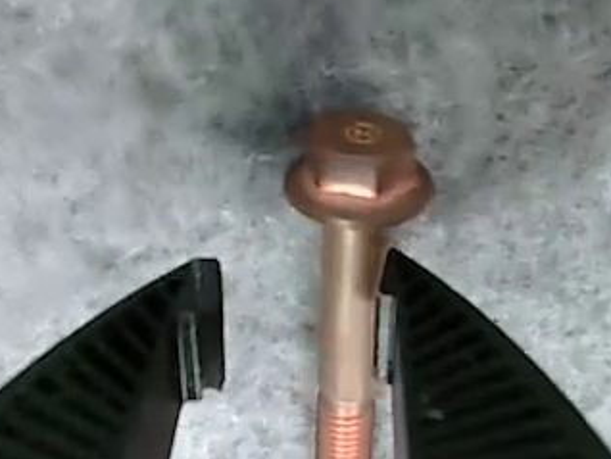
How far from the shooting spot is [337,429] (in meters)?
0.15

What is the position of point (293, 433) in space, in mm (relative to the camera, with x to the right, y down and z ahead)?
(-2, 36, 159)

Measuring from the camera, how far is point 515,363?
0.11 m

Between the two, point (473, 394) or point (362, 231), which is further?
point (362, 231)

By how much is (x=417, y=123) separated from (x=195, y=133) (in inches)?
1.33

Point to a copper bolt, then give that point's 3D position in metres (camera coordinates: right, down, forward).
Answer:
(350,267), at (0.007, 0.006, 0.133)

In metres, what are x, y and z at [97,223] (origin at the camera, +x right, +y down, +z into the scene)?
(-0.034, -0.001, 0.140)

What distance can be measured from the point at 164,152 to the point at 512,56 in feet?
0.18

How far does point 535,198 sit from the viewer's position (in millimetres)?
136

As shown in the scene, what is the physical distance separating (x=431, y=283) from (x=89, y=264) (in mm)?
57

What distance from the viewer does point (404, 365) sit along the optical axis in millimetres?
108

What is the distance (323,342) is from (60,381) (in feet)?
0.16

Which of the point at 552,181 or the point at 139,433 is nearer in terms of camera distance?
the point at 139,433

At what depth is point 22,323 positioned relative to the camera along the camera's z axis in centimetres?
14.9

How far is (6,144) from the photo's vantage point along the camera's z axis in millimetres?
134

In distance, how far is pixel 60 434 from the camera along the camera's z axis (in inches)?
3.80

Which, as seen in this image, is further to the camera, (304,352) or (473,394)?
(304,352)

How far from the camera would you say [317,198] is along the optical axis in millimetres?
127
